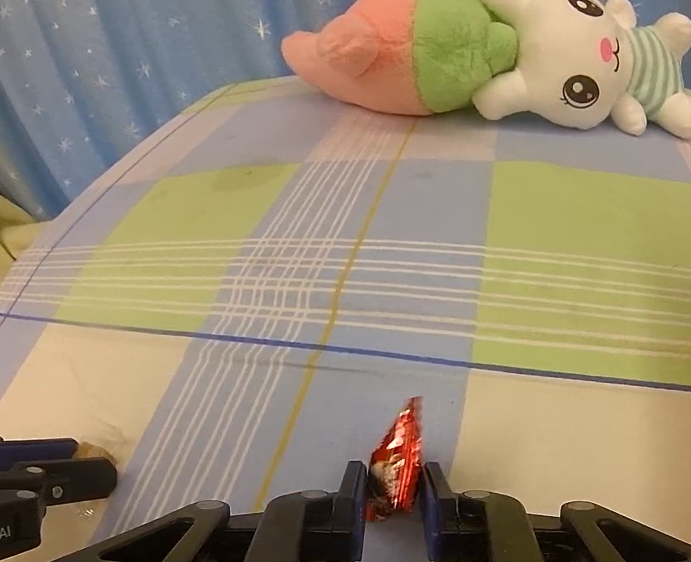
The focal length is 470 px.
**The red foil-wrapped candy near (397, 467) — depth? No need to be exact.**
12 cm

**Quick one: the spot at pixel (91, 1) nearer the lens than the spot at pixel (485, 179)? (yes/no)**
no

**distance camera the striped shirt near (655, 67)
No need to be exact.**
30 cm

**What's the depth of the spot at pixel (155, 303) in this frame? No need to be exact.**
28 cm

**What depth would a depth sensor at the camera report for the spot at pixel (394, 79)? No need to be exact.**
34 cm

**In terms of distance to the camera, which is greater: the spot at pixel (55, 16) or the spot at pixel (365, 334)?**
the spot at pixel (55, 16)

